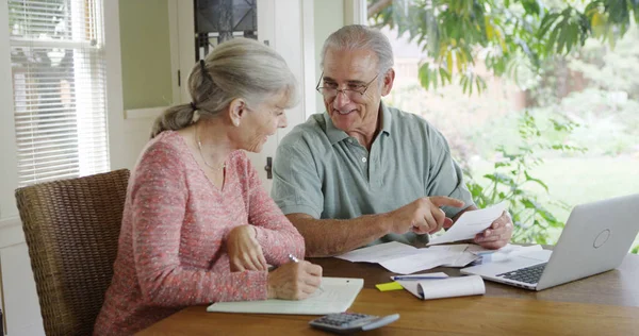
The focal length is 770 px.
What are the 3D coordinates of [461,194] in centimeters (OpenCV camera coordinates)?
(47, 9, 255)

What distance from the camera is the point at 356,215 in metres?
2.42

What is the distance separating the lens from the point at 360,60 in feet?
7.77

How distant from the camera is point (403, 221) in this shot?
2074 millimetres

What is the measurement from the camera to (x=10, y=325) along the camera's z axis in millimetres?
3080

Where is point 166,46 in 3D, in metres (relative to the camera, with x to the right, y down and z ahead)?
(-0.78, -0.62, 3.94)

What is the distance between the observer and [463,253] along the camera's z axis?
210cm

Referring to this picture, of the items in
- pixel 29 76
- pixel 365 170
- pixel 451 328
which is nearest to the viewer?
pixel 451 328

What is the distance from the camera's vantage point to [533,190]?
11.7 ft

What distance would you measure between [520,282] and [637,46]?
1798 mm

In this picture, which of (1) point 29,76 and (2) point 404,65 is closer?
(1) point 29,76

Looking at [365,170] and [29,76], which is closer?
[365,170]

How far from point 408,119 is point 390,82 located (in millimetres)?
151

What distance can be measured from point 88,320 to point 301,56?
79.5 inches

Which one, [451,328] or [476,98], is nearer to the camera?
[451,328]

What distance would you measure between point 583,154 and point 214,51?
6.99 ft

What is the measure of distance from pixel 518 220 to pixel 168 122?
7.33 feet

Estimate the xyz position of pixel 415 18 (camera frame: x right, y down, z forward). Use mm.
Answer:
(458, -711, 3674)

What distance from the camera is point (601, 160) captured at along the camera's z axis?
339cm

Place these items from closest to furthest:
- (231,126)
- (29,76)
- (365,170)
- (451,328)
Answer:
(451,328) < (231,126) < (365,170) < (29,76)

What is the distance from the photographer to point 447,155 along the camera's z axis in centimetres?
258

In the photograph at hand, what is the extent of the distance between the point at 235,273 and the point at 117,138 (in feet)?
7.02

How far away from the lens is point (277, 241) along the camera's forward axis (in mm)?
1952
